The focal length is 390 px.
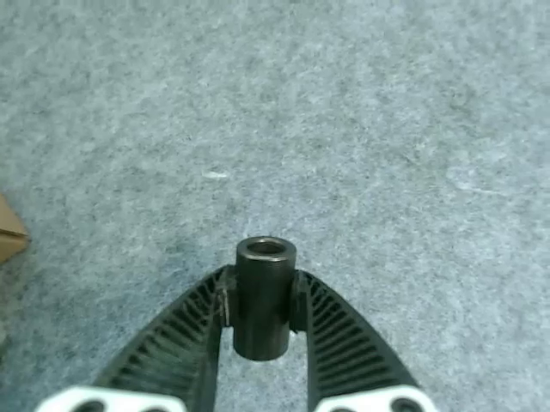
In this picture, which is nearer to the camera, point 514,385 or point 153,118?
point 514,385

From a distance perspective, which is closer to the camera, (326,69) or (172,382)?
(172,382)

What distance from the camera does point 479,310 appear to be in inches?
6.66

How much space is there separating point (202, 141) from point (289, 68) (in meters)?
0.058

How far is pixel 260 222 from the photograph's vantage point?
7.12 inches

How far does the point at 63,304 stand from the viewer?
0.177 meters

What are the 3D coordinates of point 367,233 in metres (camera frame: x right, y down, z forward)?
(0.038, 0.012, 0.178)

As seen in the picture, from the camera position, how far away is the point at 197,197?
0.185m

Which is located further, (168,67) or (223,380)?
(168,67)

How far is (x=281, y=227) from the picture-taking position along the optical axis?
180 mm

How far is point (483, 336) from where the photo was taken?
0.167 meters

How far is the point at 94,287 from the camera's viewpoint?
7.00 inches

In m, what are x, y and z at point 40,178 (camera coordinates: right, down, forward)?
(-0.119, -0.013, 0.190)

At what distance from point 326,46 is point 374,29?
0.027 m

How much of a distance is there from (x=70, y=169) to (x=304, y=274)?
135 mm

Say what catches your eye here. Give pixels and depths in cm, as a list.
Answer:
- upright sleeve [265,300]: 11.7 cm

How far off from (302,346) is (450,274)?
0.073m

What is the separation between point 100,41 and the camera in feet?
0.673
